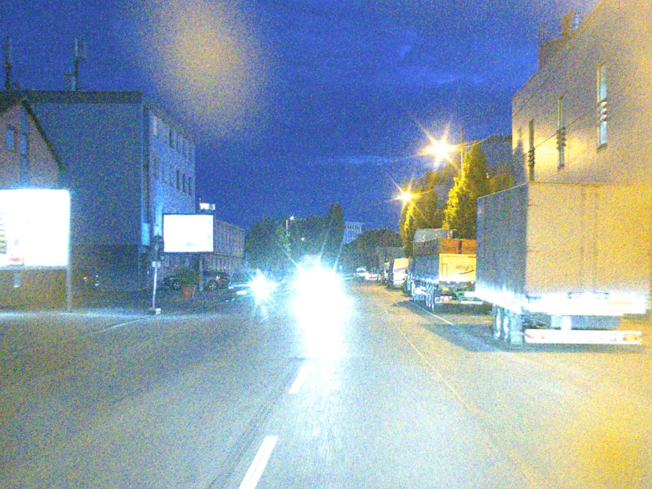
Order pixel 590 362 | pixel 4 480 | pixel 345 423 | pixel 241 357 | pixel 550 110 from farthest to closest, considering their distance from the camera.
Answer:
pixel 550 110 → pixel 241 357 → pixel 590 362 → pixel 345 423 → pixel 4 480

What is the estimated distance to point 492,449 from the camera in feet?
24.0

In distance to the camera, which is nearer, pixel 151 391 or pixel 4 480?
pixel 4 480

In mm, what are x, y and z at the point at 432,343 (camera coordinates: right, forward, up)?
(2307, 18548, -2041)

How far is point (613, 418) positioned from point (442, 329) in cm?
1470

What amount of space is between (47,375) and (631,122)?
2279 cm

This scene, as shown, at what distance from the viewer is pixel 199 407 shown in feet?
32.6

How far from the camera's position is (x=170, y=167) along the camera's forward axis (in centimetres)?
7110

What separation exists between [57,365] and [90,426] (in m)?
7.90

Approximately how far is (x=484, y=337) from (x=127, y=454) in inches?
556

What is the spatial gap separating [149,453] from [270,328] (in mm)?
17052

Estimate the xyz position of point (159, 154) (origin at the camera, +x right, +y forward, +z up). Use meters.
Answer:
(-12.50, 66.53, 6.43)

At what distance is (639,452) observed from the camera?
7223 mm

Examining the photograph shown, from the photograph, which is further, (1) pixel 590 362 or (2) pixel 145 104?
(2) pixel 145 104

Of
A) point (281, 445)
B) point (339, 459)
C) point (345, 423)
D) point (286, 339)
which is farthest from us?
point (286, 339)

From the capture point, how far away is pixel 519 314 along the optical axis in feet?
62.1

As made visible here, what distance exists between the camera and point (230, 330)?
2393cm

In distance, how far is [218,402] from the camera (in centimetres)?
1019

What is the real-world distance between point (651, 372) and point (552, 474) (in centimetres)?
736

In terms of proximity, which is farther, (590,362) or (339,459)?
(590,362)

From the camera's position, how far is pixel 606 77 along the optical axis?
3309cm

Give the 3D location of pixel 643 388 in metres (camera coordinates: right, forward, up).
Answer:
(4.23, 11.27, -1.83)

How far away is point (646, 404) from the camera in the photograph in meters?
9.93
